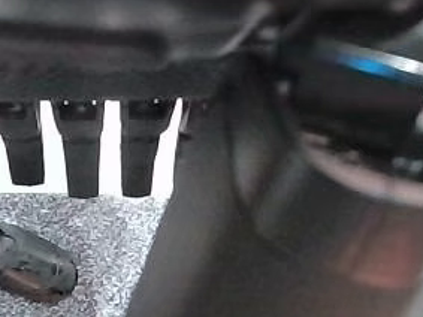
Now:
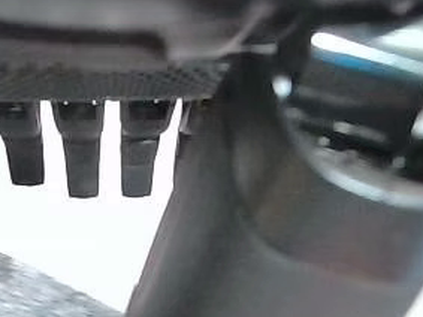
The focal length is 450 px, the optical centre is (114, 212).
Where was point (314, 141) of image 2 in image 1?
on the gripper
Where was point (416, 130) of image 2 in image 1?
on the gripper
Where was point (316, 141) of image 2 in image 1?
on the gripper
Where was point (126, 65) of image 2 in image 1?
on the gripper
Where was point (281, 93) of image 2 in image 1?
on the gripper
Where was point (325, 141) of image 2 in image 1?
on the gripper
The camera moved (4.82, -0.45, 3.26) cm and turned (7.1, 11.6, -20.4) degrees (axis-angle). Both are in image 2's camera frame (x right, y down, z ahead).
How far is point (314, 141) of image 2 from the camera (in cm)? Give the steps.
Match in image 1: it moves with the camera, so can't triangulate
Depth ≈ 5.6 cm
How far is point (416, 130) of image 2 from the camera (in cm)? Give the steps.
Match in image 1: it moves with the camera, so can't triangulate
Depth ≈ 5.5 cm
